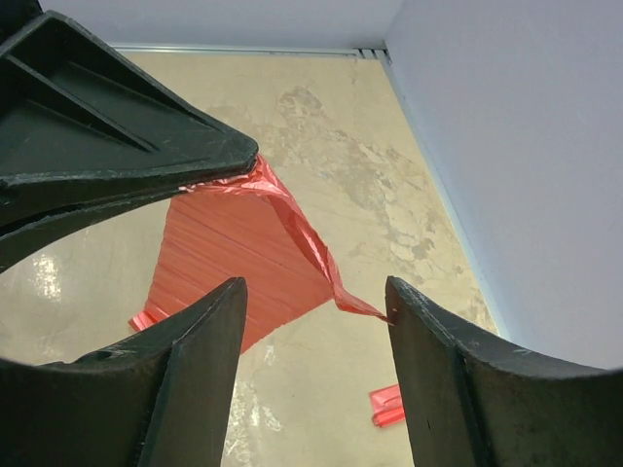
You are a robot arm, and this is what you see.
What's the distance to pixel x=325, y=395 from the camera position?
47.9 centimeters
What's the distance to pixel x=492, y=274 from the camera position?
62.8 centimeters
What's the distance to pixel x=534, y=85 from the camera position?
52.3 centimeters
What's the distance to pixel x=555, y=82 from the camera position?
49.8 centimeters
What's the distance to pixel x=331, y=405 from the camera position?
47.7 centimeters
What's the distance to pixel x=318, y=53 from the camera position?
73.3 centimeters
